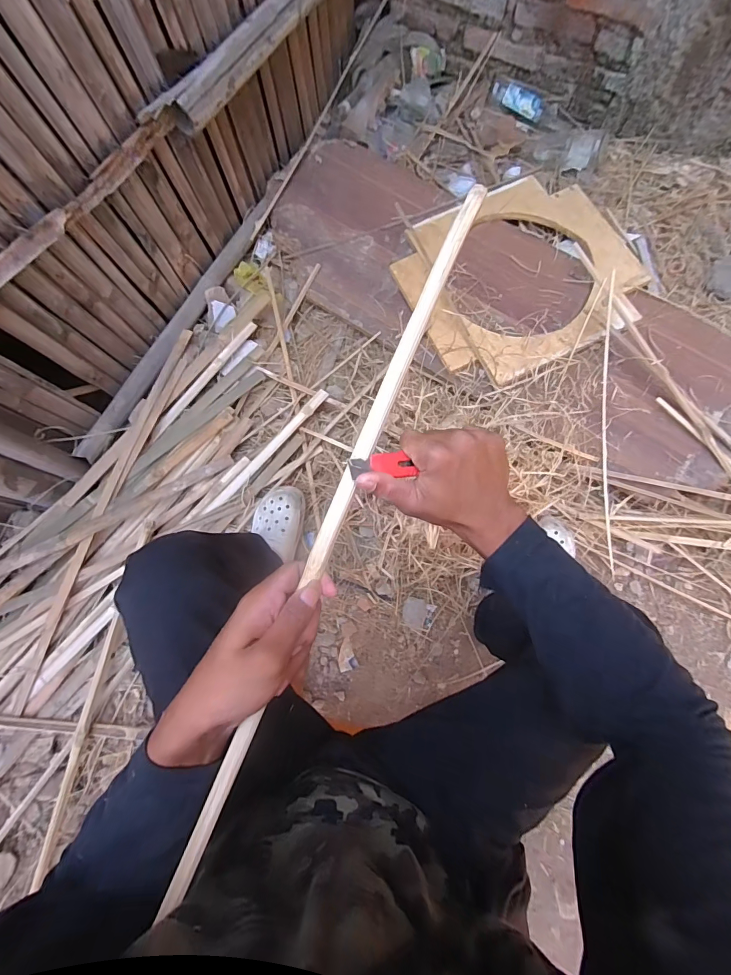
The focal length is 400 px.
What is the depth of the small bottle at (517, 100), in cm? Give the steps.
Endpoints: (492, 87), (542, 114)
Real span ≈ 14.9 cm
Apparent span = √((542 - 492)² + (114 - 87)²) = 57 px
Distance from the camera = focal length × real span / apparent span = 400 × 14.9 / 57 = 104.6 cm
